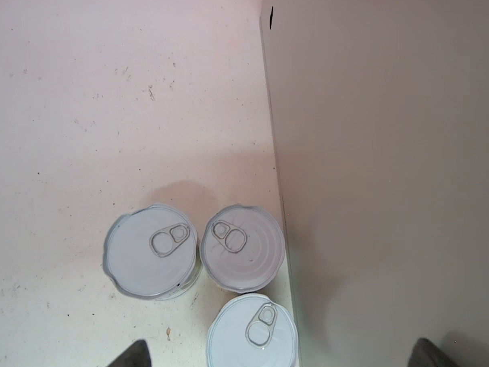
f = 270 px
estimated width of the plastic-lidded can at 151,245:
72 mm
